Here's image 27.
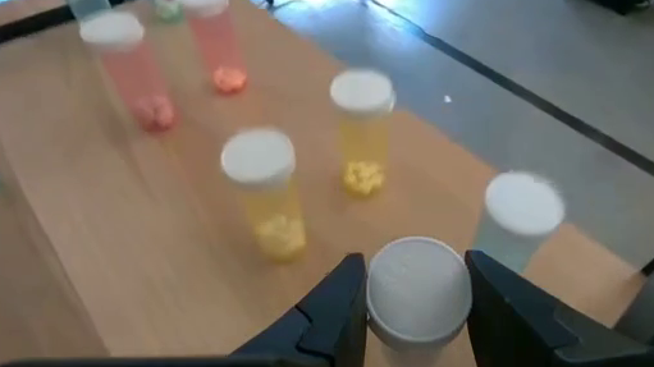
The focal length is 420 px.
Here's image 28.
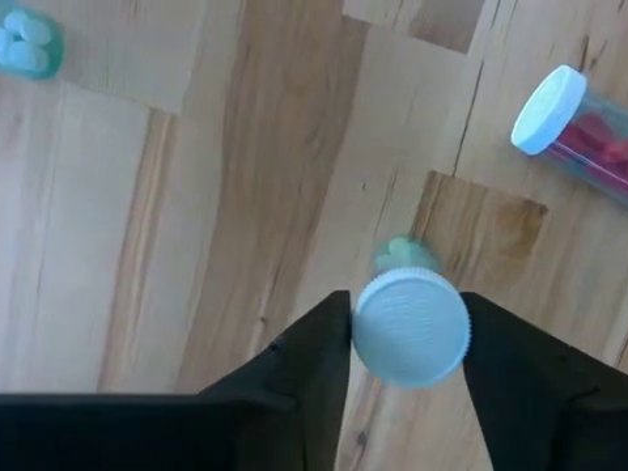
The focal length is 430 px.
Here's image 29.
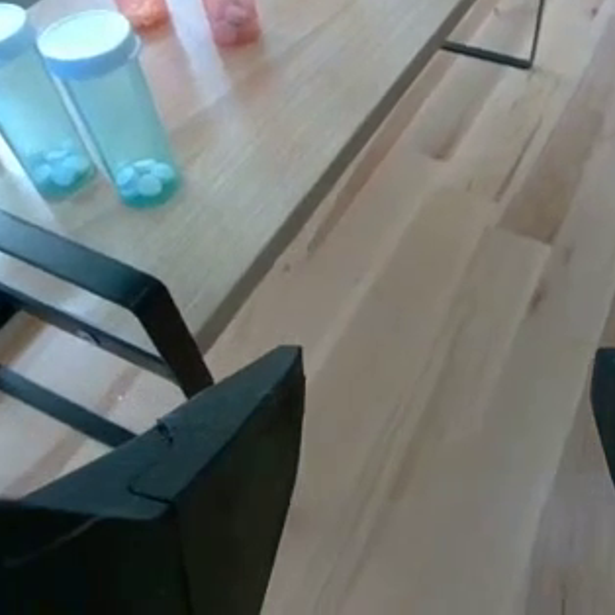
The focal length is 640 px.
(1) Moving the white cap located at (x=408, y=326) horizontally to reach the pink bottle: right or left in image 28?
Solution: right
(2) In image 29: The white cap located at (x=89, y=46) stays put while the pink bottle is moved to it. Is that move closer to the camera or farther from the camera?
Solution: closer
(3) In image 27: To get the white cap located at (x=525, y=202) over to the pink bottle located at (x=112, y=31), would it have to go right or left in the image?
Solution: left
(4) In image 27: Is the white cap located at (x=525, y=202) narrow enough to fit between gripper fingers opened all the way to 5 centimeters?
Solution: yes
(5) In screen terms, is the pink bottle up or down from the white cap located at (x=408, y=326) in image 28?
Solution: up
